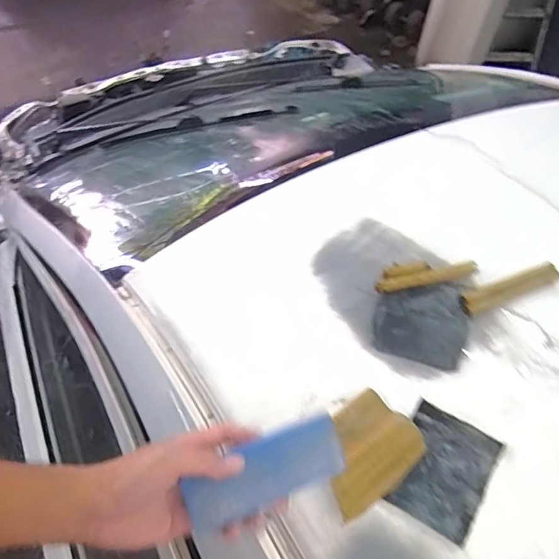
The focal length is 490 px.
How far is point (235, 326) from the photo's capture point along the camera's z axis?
634mm

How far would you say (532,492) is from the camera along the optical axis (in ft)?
1.609

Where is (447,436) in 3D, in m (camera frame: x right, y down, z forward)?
(0.176, 0.165, 0.518)

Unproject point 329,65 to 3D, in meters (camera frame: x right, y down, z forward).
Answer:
(0.170, -0.721, 1.659)

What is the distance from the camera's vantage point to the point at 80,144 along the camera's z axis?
1396 mm

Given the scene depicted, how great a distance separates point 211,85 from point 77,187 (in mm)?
600

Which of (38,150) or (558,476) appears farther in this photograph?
(38,150)

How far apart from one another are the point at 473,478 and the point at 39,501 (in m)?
0.399

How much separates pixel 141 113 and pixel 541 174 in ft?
3.894

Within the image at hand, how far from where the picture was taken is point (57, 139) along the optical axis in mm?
1405

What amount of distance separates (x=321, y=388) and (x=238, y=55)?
183.9cm

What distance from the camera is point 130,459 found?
1.314 feet

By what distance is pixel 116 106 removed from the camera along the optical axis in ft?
5.036

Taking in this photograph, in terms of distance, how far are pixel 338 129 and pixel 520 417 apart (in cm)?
65.7

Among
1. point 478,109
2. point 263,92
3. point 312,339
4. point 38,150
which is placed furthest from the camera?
point 263,92

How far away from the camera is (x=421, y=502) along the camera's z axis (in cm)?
48.7

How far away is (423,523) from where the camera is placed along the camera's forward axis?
0.474 m

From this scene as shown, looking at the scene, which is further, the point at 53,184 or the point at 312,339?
the point at 53,184

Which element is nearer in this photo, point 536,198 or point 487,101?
point 536,198

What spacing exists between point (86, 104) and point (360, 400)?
1.599 meters

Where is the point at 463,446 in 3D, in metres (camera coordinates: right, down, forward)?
(0.191, 0.173, 0.512)

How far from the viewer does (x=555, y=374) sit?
563 mm

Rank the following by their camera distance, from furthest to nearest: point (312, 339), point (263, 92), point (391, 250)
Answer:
point (263, 92) > point (391, 250) > point (312, 339)
